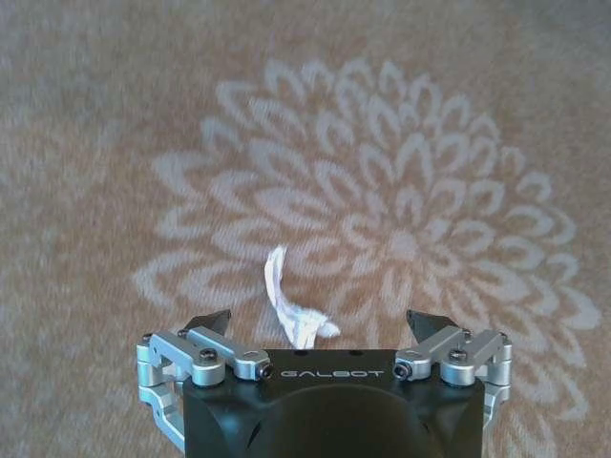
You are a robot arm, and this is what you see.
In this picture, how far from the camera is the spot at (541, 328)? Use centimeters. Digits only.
36

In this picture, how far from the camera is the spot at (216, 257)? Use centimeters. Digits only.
29

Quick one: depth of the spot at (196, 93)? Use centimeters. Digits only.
34

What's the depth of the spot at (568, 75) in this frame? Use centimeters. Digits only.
51

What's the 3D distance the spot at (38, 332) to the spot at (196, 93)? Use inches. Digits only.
9

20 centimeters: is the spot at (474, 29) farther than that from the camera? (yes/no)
Yes

